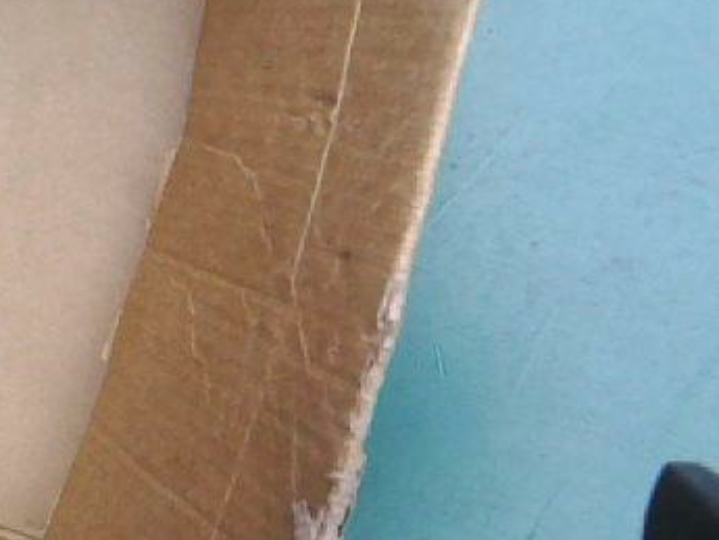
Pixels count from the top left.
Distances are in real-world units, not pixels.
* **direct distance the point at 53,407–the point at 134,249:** 4.9 cm
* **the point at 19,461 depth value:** 27.8 cm
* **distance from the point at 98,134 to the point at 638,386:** 16.6 cm
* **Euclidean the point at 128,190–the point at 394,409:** 9.7 cm
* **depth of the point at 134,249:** 28.1 cm
